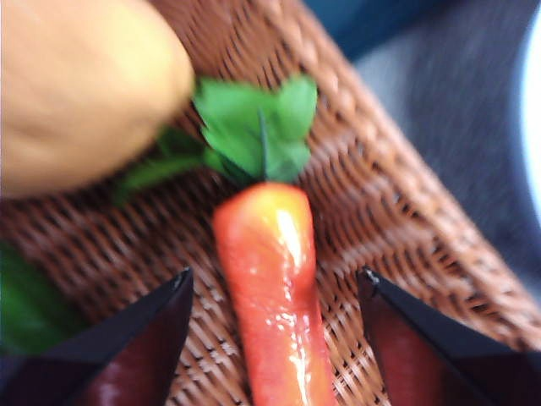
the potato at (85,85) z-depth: 11.6 centimeters
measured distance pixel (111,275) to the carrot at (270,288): 8.3 centimeters
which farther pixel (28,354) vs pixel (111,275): Pixel (111,275)
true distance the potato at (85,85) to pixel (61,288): 8.6 centimeters
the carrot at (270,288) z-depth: 11.3 centimeters
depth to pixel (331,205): 16.1 centimeters
